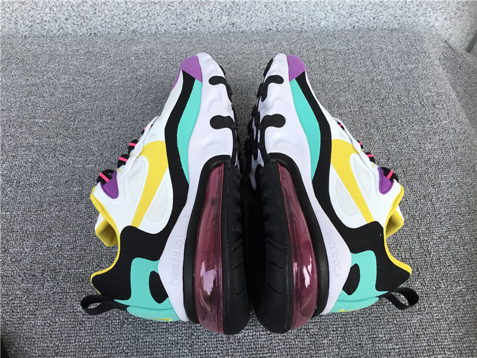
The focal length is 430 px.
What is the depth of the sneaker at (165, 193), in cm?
40.5
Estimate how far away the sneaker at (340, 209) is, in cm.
40.6
